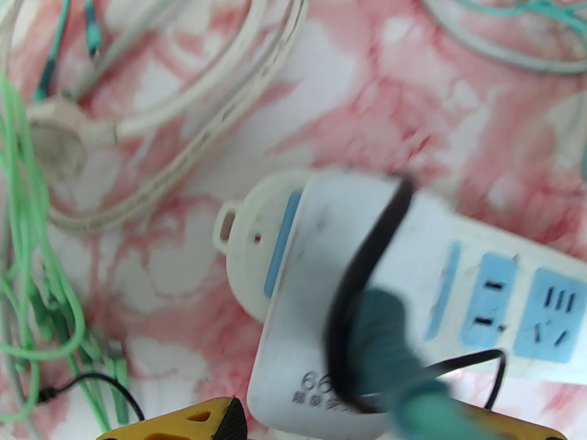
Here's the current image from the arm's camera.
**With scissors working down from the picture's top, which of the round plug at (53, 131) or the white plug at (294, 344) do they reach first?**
the round plug

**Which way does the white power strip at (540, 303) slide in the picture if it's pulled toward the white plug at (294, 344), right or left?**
left

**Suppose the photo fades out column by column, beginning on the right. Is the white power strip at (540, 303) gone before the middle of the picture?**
yes

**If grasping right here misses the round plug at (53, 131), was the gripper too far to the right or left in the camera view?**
right

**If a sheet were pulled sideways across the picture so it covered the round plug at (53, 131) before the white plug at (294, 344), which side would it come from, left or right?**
left

